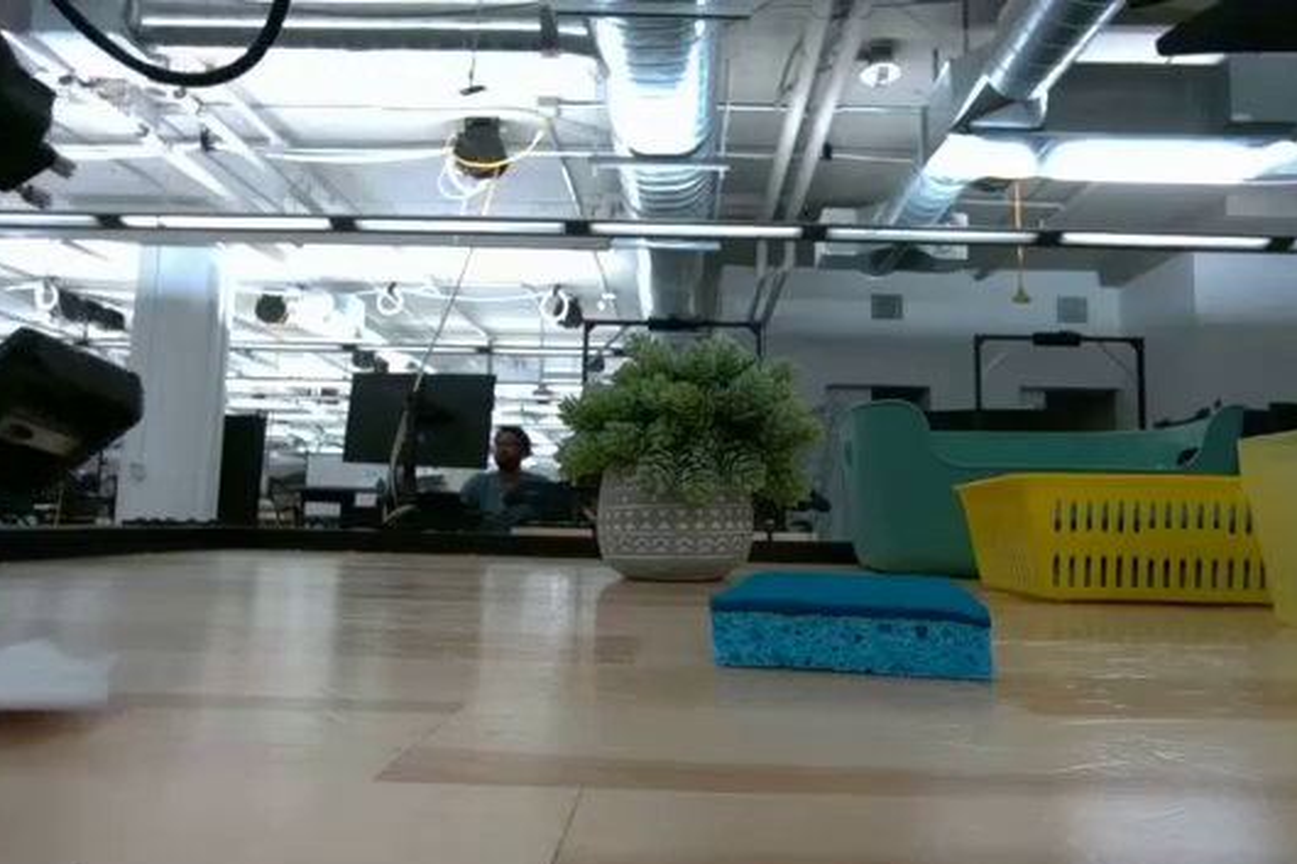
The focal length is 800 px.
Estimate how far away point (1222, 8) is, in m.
0.466
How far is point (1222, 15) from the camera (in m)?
0.465
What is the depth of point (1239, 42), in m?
0.462
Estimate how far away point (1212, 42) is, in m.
0.468
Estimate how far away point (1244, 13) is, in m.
0.459
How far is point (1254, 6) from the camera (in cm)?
45.6
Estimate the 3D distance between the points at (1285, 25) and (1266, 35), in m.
0.009
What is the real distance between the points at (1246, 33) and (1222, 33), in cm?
1.2
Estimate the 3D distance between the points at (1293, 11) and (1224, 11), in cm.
3.4
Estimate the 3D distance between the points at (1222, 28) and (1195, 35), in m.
0.013
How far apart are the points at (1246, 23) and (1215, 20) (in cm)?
1.7
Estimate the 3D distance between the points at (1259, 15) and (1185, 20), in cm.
3.7
